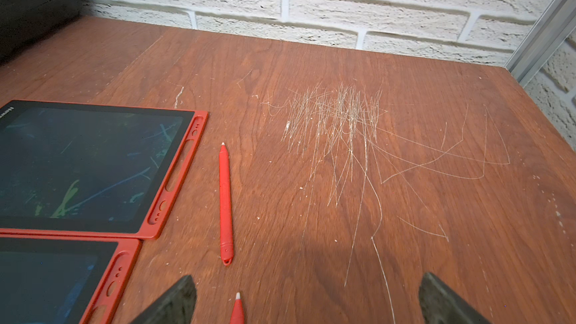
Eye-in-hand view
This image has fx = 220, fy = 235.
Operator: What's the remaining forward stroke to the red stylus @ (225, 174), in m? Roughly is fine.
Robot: 0.12 m ahead.
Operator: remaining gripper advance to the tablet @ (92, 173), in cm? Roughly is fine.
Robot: 11 cm more.
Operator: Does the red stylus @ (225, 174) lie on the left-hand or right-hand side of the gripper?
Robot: Left, judging by the image.
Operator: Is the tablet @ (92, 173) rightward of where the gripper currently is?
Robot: No.
